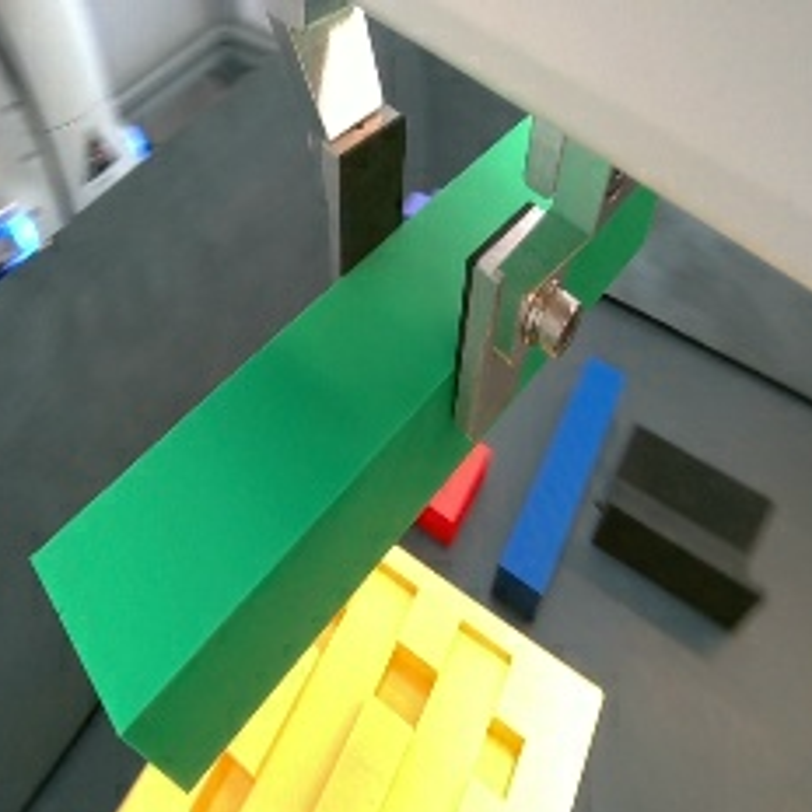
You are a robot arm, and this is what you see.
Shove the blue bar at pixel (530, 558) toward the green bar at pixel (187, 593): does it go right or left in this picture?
Left.
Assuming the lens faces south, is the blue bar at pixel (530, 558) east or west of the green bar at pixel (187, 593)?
West.
